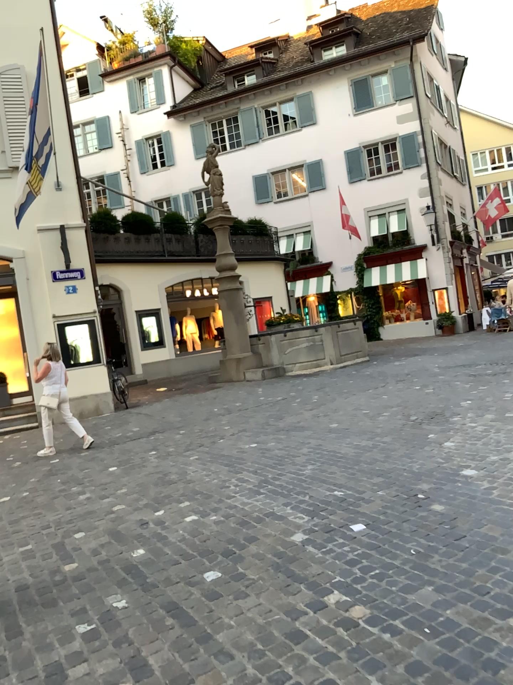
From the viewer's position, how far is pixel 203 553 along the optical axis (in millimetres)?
3398

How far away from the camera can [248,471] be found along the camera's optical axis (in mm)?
4938

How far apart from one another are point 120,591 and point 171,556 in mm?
423

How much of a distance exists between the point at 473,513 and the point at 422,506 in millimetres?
332

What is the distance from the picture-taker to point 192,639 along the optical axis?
2.52m

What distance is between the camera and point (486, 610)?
2.43 metres

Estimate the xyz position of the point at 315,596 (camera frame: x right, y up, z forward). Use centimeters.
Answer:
(29, -126, 273)

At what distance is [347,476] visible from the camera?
443 centimetres

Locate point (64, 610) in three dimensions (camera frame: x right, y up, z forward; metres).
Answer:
(-0.99, -1.42, 2.95)

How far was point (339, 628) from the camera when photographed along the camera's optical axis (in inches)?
96.5

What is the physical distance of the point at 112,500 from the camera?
4.72m

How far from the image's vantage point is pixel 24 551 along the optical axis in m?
3.85

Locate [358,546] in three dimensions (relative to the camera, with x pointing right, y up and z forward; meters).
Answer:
(0.58, -1.19, 3.21)

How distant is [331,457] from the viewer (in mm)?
4973
